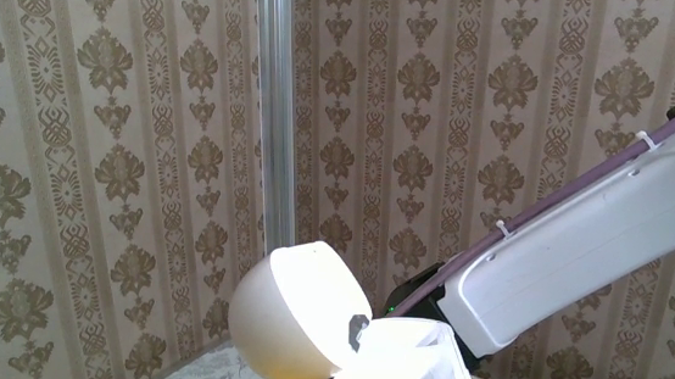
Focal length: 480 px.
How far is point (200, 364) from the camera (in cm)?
71.8
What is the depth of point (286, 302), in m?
0.064
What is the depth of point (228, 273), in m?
0.820
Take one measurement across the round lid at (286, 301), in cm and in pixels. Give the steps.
Actual size ≈ 1.9 cm
Endpoints: (256, 265), (339, 366)
Size in the image = √((339 − 256)² + (366 − 265)²) = 131 px
